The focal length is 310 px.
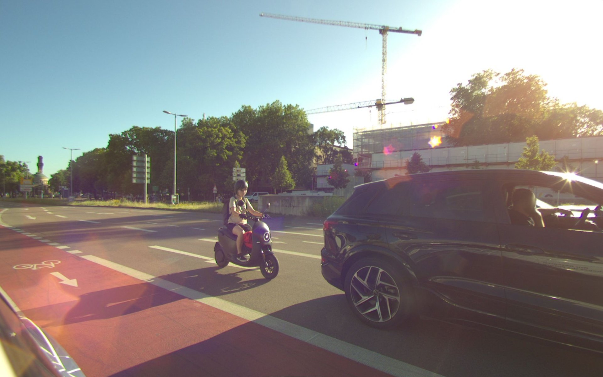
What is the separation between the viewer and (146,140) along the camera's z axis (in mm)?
73909

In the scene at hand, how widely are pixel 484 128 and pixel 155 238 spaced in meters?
53.4

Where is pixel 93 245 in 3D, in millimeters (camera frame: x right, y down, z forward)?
(-5866, 1639, 9035)

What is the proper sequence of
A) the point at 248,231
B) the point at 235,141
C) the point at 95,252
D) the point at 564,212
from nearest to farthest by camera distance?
the point at 564,212
the point at 248,231
the point at 95,252
the point at 235,141

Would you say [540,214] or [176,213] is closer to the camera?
[540,214]

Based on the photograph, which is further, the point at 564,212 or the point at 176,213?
the point at 176,213

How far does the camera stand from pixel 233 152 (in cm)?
6470

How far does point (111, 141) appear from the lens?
79.6 metres

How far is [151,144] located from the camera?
2950 inches

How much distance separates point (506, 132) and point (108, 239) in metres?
59.4

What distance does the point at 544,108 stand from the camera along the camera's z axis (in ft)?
150

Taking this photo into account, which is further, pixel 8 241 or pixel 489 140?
pixel 489 140

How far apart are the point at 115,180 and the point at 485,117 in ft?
264

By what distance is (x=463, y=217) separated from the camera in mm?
2869

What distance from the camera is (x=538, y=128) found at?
153 ft

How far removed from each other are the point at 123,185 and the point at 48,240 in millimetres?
67633

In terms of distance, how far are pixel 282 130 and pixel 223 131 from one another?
714 inches

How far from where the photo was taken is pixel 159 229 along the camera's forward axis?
12.9m

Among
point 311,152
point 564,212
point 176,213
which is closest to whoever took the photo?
point 564,212

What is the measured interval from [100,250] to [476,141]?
191 ft

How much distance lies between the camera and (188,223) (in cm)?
1506

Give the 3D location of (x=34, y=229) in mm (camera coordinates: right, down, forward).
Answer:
(-11166, 1757, 13331)

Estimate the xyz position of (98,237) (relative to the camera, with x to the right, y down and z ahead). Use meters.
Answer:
(-6.76, 1.65, 10.69)
